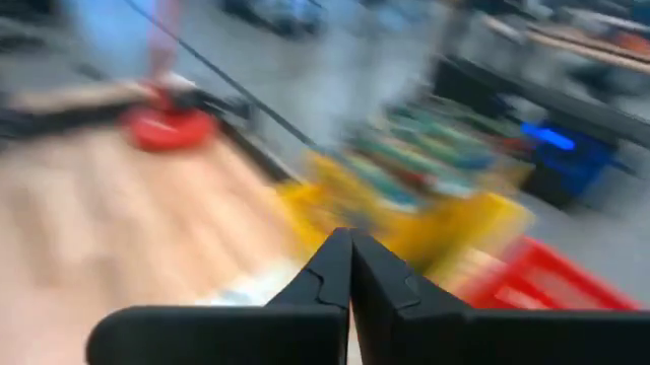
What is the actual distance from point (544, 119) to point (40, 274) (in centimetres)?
238.6

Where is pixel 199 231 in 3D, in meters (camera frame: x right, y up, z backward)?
(-0.163, -0.063, -0.437)

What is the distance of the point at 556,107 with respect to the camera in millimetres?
1924

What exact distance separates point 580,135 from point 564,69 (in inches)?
24.63

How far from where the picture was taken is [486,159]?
18.9 centimetres

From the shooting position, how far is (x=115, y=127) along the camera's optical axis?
60.4 centimetres

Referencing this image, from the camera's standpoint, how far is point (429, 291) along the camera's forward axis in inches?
2.55

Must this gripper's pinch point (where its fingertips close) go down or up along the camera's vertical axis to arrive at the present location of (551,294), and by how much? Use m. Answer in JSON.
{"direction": "down", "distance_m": 0.056}

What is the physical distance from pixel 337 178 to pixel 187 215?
0.340 m

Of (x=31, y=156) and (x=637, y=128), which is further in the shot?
(x=637, y=128)

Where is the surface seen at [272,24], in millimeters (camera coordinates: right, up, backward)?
(-618, 2004, -4089)

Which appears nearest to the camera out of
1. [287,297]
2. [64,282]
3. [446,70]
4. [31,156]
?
[287,297]

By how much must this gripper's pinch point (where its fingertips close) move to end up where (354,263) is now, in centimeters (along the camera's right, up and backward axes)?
(-0.2, -0.2, 2.5)

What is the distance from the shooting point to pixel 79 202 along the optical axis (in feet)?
1.470

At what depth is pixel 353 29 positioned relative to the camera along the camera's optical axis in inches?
185.11

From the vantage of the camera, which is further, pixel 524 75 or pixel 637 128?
pixel 524 75

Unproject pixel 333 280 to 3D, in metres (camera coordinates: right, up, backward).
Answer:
(0.002, -0.020, -0.069)

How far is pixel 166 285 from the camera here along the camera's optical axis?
370 mm

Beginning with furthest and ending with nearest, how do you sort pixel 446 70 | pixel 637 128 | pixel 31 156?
pixel 446 70 > pixel 637 128 > pixel 31 156

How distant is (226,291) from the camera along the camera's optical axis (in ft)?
1.227

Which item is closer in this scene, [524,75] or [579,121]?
[579,121]

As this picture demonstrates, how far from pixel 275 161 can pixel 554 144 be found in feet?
6.595

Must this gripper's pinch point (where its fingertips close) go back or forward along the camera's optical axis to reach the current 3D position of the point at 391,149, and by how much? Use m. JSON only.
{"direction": "forward", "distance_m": 0.086}

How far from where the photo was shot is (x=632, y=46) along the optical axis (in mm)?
1943

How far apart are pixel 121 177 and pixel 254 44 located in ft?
12.153

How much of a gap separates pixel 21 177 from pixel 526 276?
630 millimetres

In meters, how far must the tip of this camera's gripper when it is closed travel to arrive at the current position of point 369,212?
0.065
